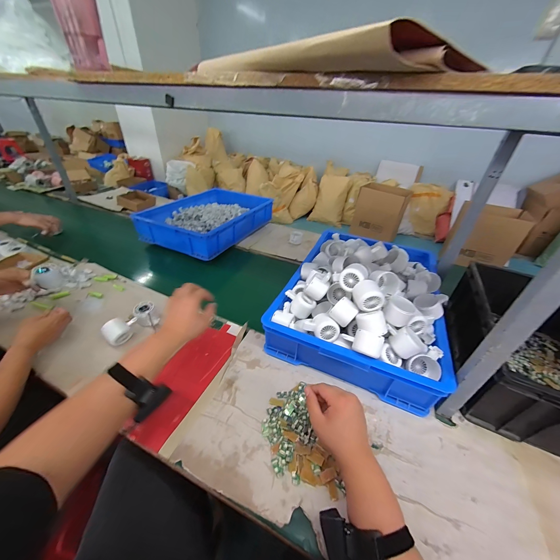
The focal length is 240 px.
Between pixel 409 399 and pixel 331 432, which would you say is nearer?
pixel 331 432

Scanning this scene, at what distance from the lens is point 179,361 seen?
597 millimetres

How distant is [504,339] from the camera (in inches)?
14.89

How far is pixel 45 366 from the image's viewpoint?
22.86 inches

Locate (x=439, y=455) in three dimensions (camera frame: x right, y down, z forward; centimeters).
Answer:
(31.2, 34.4, 46.6)

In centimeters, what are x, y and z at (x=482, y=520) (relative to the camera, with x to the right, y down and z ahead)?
(33.5, 39.6, 39.2)

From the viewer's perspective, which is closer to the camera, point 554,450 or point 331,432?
point 331,432

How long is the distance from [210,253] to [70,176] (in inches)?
49.01

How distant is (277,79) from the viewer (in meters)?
0.338

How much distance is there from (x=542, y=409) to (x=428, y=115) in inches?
22.31

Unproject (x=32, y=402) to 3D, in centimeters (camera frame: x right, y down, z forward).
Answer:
(-60.4, 29.9, 58.1)

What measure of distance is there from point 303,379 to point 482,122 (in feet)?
1.824

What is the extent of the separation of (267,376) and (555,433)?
0.635m

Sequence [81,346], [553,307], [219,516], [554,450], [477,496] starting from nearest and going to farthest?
[553,307] → [477,496] → [554,450] → [81,346] → [219,516]

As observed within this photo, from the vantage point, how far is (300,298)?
609mm

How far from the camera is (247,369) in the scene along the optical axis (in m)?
0.600

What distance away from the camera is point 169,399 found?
0.520 meters

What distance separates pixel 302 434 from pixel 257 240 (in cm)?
89.0

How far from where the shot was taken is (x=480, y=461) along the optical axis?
45.8 cm

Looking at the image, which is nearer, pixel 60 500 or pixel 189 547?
pixel 60 500

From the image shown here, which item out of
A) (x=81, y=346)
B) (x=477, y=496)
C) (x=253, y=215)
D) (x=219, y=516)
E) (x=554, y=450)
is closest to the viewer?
(x=477, y=496)

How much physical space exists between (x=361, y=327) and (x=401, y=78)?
41.9 centimetres

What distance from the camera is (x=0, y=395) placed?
0.469 meters
